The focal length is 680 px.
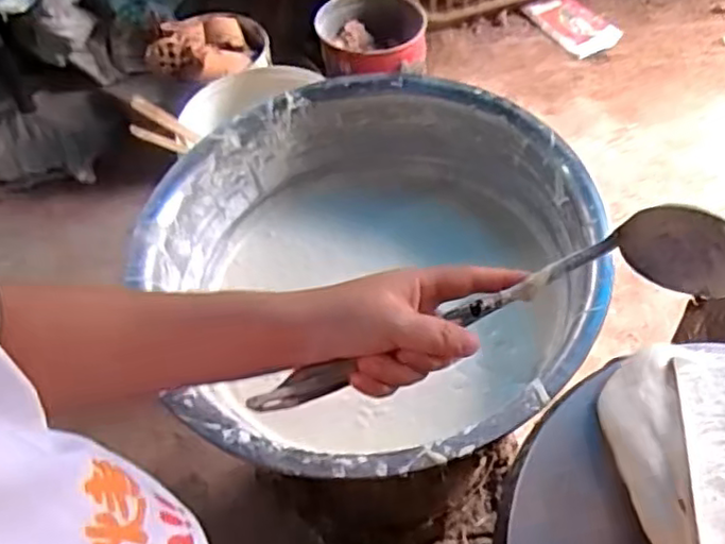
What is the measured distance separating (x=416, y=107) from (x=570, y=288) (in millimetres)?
349

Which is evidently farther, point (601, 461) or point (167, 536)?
point (601, 461)

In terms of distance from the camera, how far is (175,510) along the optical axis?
14.79 inches

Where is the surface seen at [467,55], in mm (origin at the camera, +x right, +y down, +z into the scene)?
(393, -783, 2499)

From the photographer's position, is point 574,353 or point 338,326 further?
point 574,353

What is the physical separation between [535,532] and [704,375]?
8.11 inches

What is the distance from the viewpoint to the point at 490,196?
102.6 centimetres

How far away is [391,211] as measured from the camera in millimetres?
1094

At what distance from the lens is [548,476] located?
52.3cm

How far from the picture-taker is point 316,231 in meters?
1.087

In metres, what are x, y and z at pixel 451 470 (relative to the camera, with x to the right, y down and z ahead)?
(0.149, 0.328, 1.105)

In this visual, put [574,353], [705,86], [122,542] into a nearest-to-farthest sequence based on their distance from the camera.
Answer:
[122,542]
[574,353]
[705,86]

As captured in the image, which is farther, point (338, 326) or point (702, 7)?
point (702, 7)

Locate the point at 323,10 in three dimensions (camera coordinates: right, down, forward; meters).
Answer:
(-0.094, -0.744, 2.061)

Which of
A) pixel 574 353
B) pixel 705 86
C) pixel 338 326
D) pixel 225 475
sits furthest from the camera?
pixel 705 86

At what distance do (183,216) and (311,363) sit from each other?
59.0 cm

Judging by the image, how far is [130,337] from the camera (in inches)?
16.87

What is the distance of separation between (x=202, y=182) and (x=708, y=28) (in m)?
2.110

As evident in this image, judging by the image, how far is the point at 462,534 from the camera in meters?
1.314

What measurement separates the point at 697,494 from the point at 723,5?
253.4 cm

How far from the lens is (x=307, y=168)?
42.82 inches

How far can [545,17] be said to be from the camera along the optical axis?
2550mm

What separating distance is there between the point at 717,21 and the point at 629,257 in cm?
245.6
